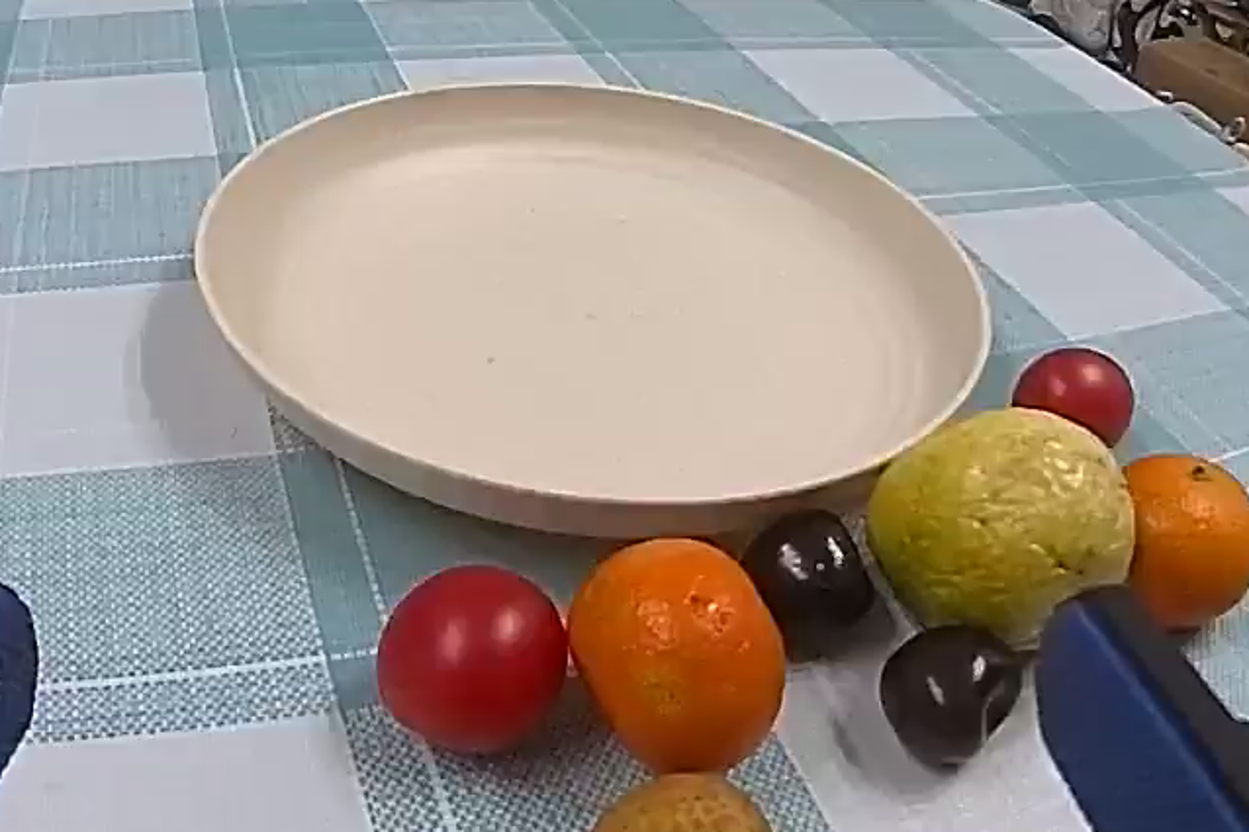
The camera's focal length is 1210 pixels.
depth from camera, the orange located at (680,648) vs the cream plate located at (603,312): closer
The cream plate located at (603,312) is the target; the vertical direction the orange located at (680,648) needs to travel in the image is up.
